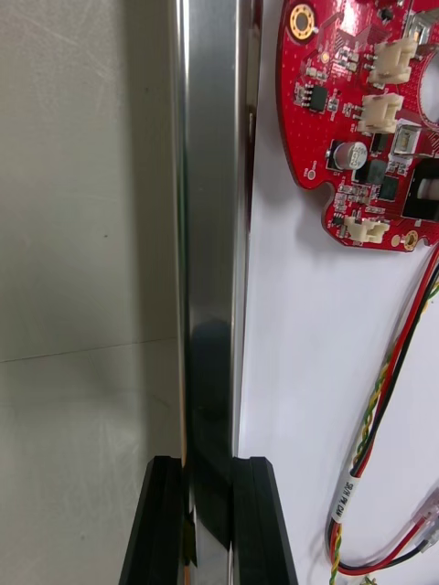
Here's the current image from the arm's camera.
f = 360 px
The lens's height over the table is 9.8 cm.
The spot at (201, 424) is 3.3 cm above the table.
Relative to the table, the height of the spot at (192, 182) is 3.0 cm.
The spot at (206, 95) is 3.0 cm above the table.
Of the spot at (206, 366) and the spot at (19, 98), the spot at (206, 366) is higher.
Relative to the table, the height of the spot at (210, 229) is 3.1 cm.
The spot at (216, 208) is 3.1 cm above the table.
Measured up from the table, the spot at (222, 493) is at 3.5 cm.
